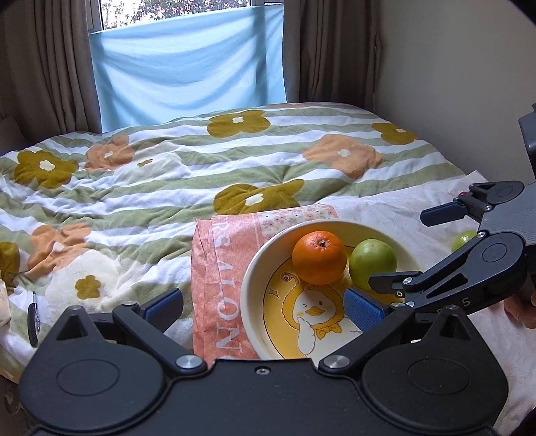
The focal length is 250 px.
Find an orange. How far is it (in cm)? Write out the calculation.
Position in the image: (319, 255)
Endpoints: (292, 264), (345, 252)
Apparent span = sqrt((345 - 292)**2 + (264 - 252)**2) = 54 px
Physical span ~ 5.5 cm
Distance = focal length * physical span / apparent span = 250 * 5.5 / 54 = 25.5 cm
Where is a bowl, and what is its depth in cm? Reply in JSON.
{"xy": [280, 330], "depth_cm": 22.3}
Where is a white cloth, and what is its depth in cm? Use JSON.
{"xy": [393, 212], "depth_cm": 33.8}
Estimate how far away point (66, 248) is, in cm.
54.9
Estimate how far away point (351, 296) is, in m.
0.129
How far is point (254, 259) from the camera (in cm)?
24.8
